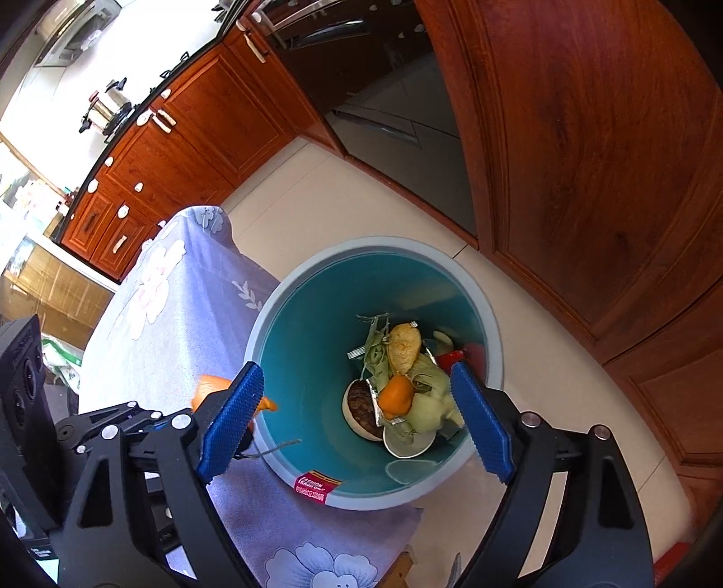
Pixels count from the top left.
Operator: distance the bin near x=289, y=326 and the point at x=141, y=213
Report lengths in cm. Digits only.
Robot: 127.6
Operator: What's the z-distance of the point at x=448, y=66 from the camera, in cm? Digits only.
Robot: 22.1
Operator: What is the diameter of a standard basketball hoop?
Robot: A standard basketball hoop is 18 inches, or about 46 centimetres, across.
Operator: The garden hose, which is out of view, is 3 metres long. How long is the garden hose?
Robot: The garden hose is 3 metres long.
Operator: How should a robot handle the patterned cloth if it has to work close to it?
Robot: It should avoid snagging or pulling the cloth, since anything resting on it could be dragged along.
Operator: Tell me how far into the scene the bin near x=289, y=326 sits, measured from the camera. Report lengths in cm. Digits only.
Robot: 29.4
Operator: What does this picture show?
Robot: A gripper with blue pads is held above a teal bin of food scraps and other rubbish, in a kitchen with reddish-brown wooden cabinets and a table covered by a flowered cloth.
